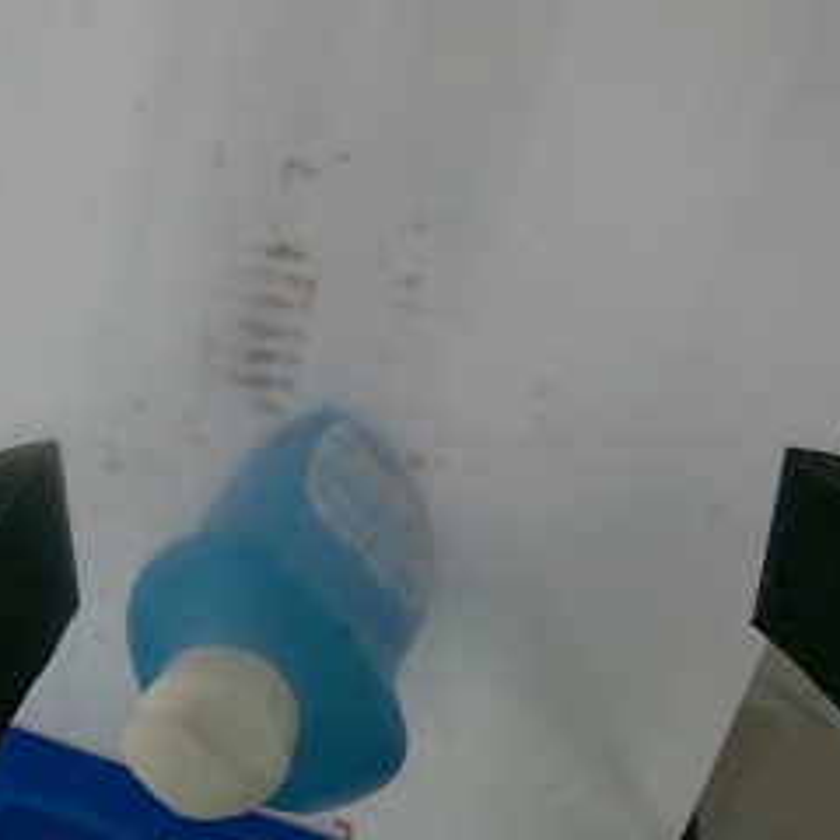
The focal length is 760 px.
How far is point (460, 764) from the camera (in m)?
0.350
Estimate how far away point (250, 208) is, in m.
0.315
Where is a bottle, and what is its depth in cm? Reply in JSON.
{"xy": [295, 607], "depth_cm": 17.1}
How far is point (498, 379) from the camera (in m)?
0.313
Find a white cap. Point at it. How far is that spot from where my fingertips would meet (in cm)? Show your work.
Where the fingertips would meet: at (401, 471), depth ≈ 11.4 cm
White cap: at (208, 747), depth ≈ 14.3 cm
Forward = object depth - fingertip depth = 14.3 - 11.4 = 2.9 cm
Right of the fingertips ≈ -3.4 cm
Down from the fingertips ≈ 5.4 cm
Straight-line distance = sqrt(forward^2 + right^2 + down^2) = sqrt(2.9^2 + (-3.4)^2 + 5.4^2) = 7.0 cm
